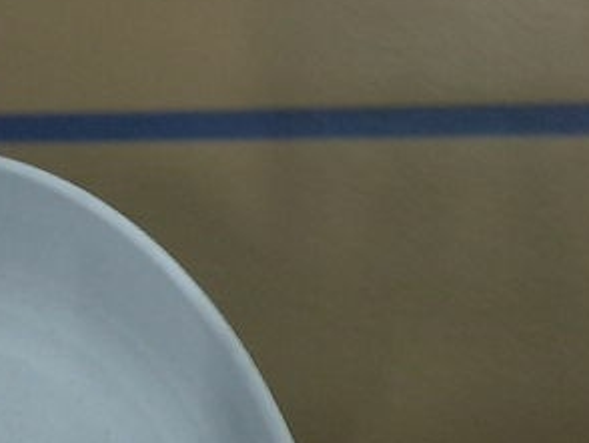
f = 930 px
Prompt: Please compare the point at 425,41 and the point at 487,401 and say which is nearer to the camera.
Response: the point at 487,401

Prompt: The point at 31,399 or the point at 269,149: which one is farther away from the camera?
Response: the point at 269,149

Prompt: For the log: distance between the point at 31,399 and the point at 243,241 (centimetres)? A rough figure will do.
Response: approximately 8 cm

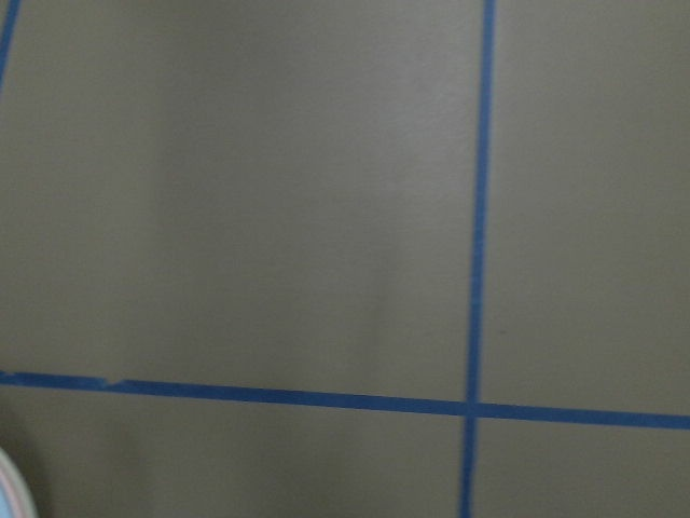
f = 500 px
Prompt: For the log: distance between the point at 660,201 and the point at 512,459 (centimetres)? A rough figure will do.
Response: approximately 23 cm

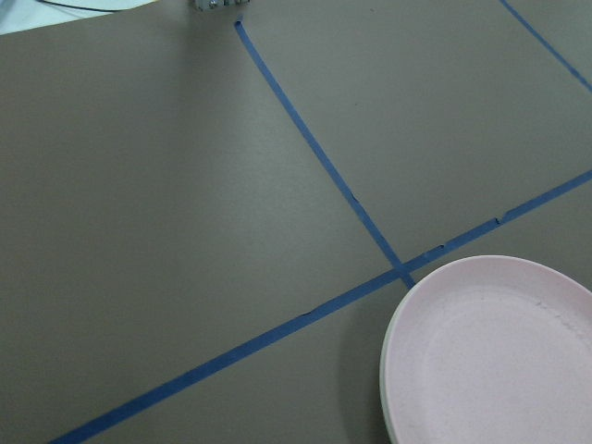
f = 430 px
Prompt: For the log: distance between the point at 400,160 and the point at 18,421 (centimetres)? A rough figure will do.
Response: approximately 39 cm

